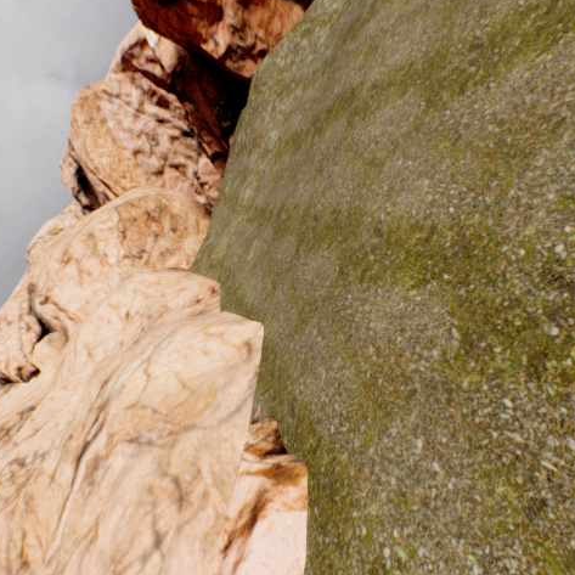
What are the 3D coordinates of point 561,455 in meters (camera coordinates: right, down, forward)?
(1.89, 1.16, 2.66)

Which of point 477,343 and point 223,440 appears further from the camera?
point 223,440

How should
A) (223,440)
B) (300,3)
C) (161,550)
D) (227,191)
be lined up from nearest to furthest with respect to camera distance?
(161,550), (223,440), (300,3), (227,191)

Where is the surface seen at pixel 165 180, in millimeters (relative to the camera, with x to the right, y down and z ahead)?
(-18643, -16430, 59925)

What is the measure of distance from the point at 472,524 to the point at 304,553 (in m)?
2.22

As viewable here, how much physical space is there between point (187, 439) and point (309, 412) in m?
3.71

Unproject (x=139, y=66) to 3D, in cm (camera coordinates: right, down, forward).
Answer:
(-1829, -2731, 4811)

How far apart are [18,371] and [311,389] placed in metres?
33.2

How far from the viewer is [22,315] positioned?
29921mm

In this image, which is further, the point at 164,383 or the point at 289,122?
the point at 289,122

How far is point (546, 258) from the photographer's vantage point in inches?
133

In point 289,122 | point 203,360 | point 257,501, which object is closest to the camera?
point 257,501

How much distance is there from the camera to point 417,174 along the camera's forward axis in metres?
5.72

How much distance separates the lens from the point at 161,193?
3040 cm

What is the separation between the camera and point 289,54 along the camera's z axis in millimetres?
20186

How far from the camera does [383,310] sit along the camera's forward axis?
5.06 metres

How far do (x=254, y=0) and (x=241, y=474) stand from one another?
23.4m

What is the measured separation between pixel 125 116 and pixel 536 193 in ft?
211

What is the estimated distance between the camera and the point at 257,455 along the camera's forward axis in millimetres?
5959

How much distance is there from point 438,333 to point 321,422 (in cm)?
209

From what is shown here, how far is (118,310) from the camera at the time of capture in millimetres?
17329

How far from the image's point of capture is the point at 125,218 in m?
25.8
